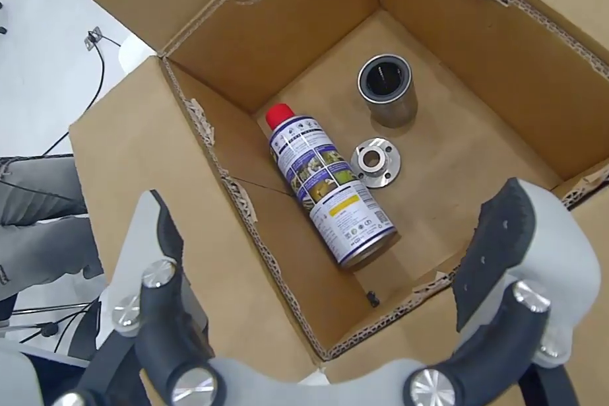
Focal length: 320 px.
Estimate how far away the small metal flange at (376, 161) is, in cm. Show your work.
Physical size ≈ 5.4 cm
Edges: (363, 143), (392, 182)
Apparent size = √((392 − 363)² + (182 − 143)²) = 49 px
Distance = focal length × physical size ÷ apparent size = 320 × 5.4 ÷ 49 = 35.3 cm
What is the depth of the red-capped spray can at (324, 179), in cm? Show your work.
Physical size ≈ 6.3 cm
Edges: (297, 199), (348, 163)
Apparent size = √((348 − 297)² + (199 − 163)²) = 62 px
Distance = focal length × physical size ÷ apparent size = 320 × 6.3 ÷ 62 = 32.5 cm
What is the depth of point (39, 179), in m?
0.721
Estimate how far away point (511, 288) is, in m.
0.072
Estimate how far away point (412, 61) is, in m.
0.368
